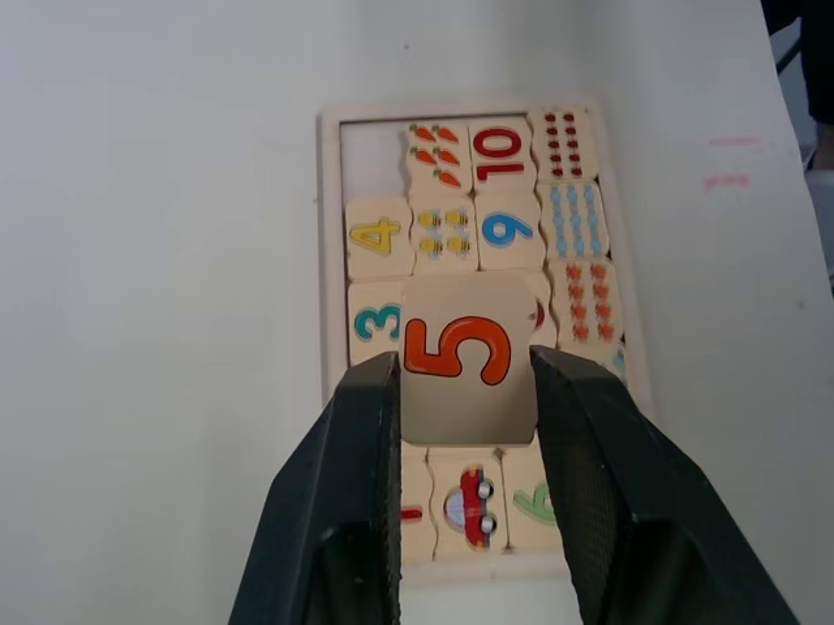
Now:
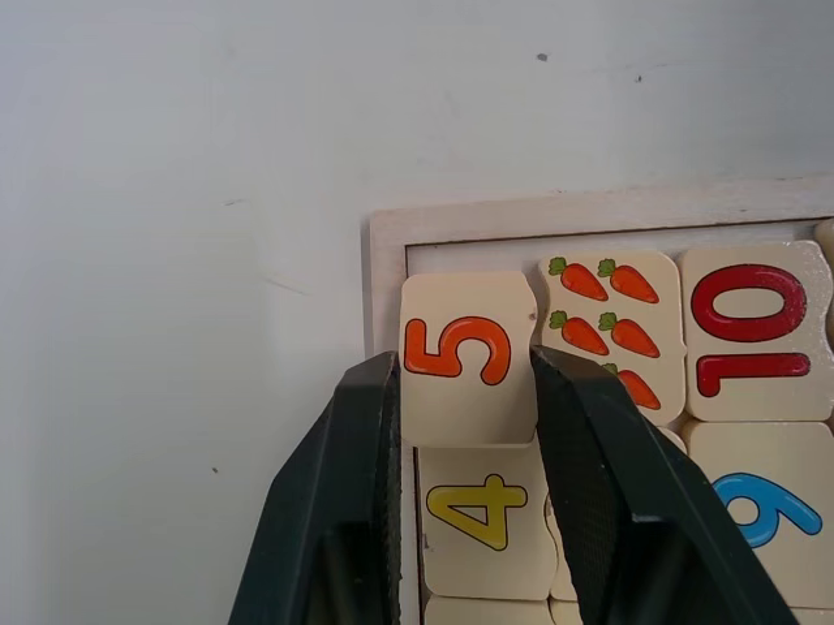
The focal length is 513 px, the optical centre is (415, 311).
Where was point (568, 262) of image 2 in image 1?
[419, 127]
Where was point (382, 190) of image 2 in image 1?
[328, 98]
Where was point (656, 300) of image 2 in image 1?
[458, 142]
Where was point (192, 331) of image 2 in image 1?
[219, 164]
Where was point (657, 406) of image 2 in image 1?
[460, 186]
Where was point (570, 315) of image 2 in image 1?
[420, 149]
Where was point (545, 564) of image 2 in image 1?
[410, 262]
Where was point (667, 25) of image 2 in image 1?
[461, 35]
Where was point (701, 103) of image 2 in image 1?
[477, 66]
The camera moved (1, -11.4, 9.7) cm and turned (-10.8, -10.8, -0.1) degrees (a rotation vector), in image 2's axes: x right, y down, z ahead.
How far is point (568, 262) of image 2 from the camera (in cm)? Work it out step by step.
Same point in image 1: (419, 127)
Lens distortion: small
Corrected for the turn = (419, 127) rotated by (10.8, 10.8, 0.1) degrees = (523, 3)
Disparity in y = 3 − 262 = -259 px
Pixels from centre = 3 − 311 = -308 px
Depth = (focal length × move down − pixels from centre × move ahead) ÷ disparity = (513 × (-11.4) − (-308) × 9.7) ÷ (-259) = (-5848.2 − (-2987.6)) ÷ (-259) = -2860.6 ÷ (-259) = 11.0 cm
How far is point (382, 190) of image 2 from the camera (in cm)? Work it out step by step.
Same point in image 1: (328, 98)
Lens distortion: small
Corrected for the turn = (328, 98) rotated by (10.8, 10.8, 0.1) degrees = (422, -22)
Disparity in y = -22 − 190 = -212 px
Pixels from centre = -22 − 311 = -333 px
Depth = (focal length × move down − pixels from centre × move ahead) ÷ disparity = (513 × (-11.4) − (-333) × 9.7) ÷ (-212) = (-5848.2 − (-3230.1)) ÷ (-212) = -2618.1 ÷ (-212) = 12.3 cm
